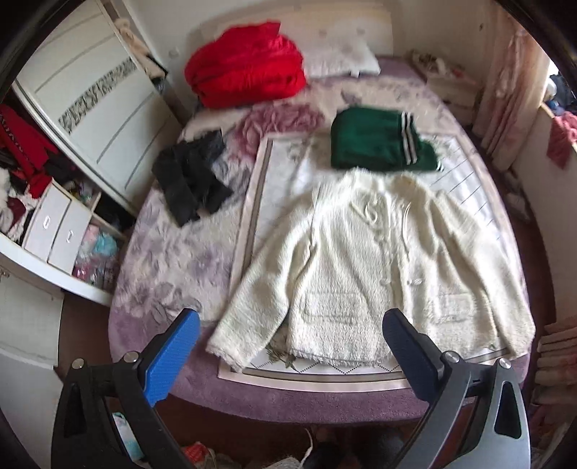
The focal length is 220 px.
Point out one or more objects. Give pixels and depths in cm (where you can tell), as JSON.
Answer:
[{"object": "fluffy cream cardigan", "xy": [375, 267], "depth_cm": 49.3}, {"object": "black garment", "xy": [191, 180], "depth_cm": 74.7}, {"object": "white pillow", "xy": [343, 58]}, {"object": "pale mat", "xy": [260, 202], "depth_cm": 66.9}, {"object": "purple floral blanket", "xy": [162, 260], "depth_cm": 67.4}, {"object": "folded green garment", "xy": [379, 144], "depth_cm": 58.7}]

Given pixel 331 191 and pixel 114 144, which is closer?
pixel 331 191

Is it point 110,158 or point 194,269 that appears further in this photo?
point 110,158

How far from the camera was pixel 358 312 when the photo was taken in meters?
0.46

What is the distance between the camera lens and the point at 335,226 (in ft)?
1.85

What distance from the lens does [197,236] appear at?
2.232ft

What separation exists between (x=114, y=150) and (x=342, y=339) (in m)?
1.61

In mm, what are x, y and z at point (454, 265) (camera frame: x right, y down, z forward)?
(421, 47, 441)

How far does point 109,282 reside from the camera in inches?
44.43

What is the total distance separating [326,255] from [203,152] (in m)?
0.63

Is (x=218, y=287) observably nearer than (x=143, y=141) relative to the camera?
Yes

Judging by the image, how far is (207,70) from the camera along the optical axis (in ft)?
2.55

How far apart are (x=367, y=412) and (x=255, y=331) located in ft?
1.08

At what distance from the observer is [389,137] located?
583mm

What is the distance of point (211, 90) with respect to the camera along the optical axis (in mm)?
860

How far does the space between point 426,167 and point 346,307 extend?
1.569ft

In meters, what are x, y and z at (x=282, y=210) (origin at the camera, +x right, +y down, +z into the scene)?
(-0.016, -0.106, 0.633)

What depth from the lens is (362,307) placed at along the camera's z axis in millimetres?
461
